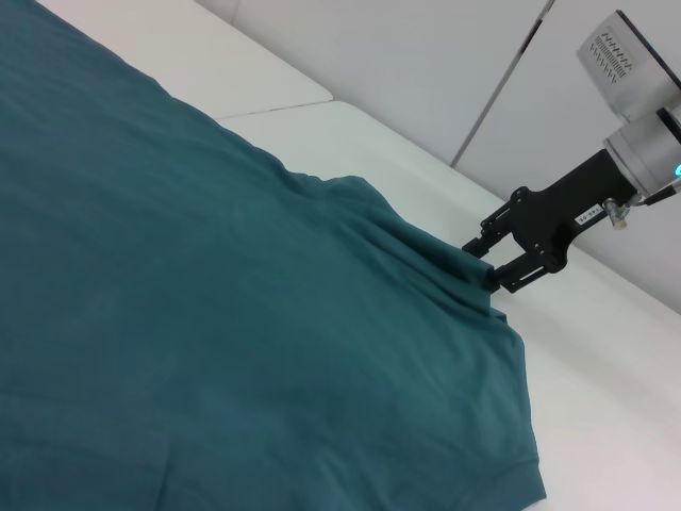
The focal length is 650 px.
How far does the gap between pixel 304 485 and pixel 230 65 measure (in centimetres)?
57.6

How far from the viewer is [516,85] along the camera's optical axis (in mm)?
755

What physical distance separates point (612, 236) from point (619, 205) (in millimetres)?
329

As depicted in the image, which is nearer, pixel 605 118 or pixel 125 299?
pixel 125 299

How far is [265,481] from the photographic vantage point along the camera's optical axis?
0.31 meters

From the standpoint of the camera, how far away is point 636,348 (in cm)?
62.2

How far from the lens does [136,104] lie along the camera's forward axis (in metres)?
0.57

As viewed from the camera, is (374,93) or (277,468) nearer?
(277,468)

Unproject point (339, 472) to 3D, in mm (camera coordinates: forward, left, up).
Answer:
(332, -3, -109)

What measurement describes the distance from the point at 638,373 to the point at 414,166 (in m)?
0.33

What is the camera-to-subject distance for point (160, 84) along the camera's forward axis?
62.5 centimetres

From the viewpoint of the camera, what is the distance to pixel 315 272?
47.7 centimetres

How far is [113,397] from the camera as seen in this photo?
308 millimetres

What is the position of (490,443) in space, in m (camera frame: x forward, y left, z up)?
(0.402, -0.097, -0.114)

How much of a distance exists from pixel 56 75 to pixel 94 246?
0.23 meters

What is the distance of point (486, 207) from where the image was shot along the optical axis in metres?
0.76

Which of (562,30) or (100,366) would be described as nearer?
(100,366)

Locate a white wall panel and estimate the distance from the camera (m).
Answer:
[426,64], 0.797 m
